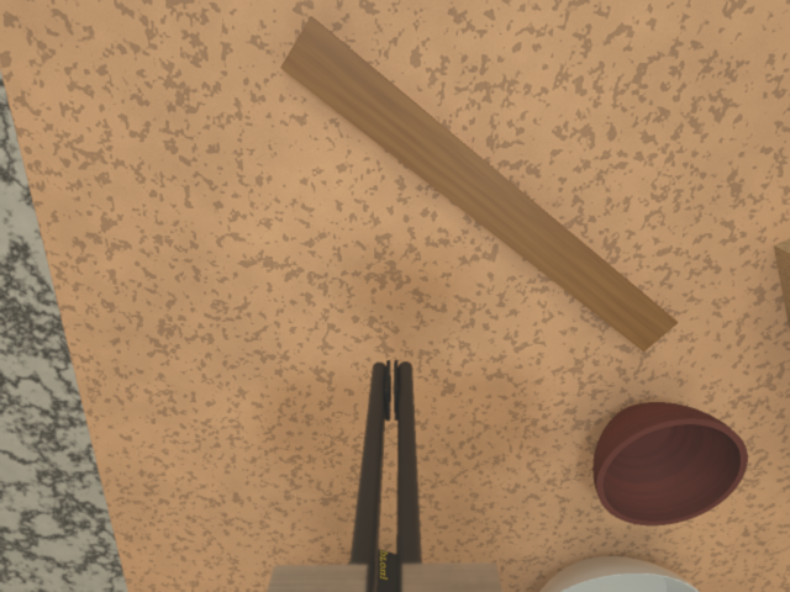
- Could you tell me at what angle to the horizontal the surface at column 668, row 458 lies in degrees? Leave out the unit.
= 51
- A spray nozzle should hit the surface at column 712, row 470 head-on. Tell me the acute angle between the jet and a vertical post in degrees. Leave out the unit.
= 70
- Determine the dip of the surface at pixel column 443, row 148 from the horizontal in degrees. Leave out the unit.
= 0
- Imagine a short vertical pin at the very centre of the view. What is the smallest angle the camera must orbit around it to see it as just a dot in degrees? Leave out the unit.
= 26
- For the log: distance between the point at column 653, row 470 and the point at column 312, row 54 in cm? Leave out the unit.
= 33.2
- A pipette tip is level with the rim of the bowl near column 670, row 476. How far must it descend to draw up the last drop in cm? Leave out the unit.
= 3.9
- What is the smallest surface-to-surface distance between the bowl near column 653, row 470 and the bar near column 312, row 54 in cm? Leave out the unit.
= 3.3
